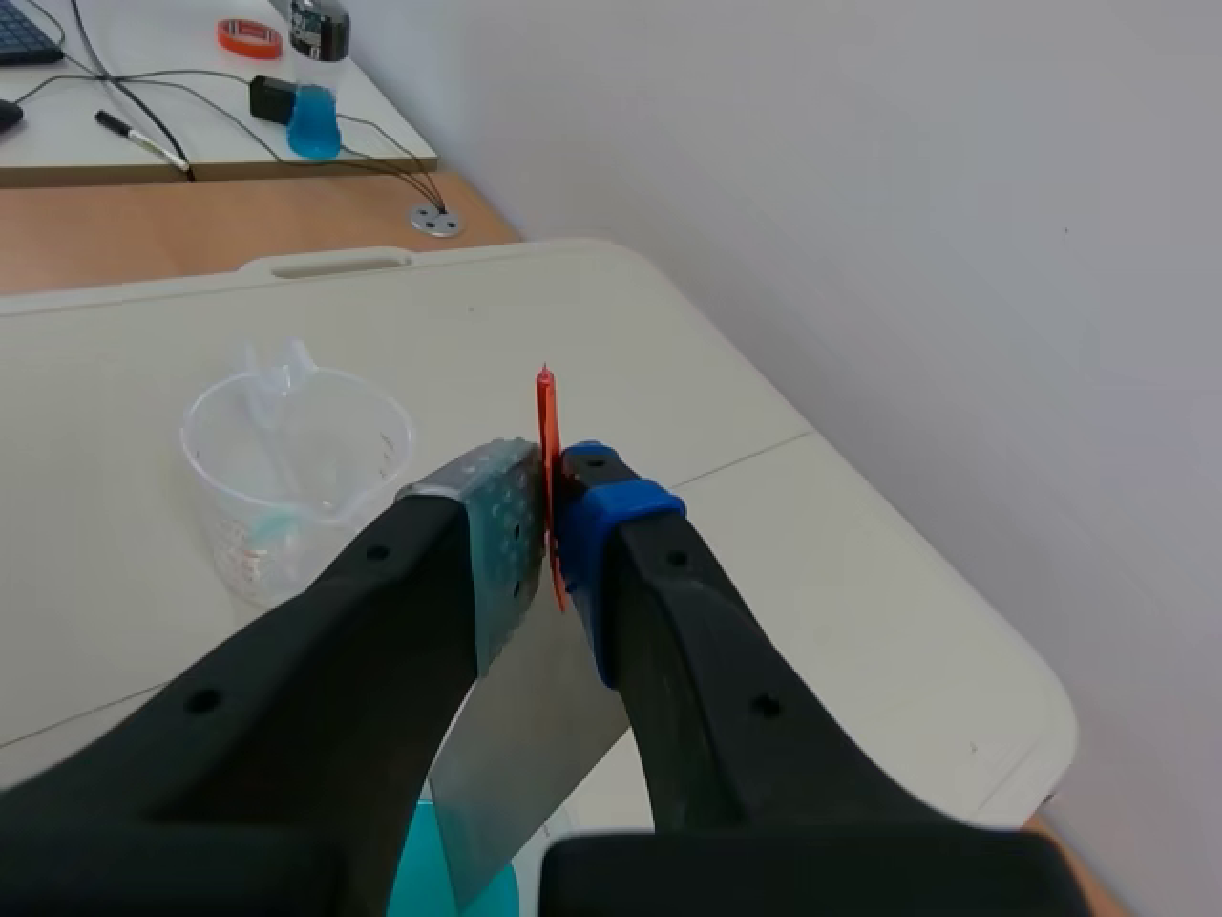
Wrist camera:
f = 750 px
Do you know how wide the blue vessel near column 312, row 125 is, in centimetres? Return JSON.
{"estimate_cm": 6.5}

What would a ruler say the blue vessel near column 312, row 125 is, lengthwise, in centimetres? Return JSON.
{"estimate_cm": 9.3}

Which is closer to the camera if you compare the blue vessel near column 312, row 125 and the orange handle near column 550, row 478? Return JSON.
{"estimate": "orange handle"}

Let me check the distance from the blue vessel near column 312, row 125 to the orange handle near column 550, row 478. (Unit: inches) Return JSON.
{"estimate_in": 41.4}

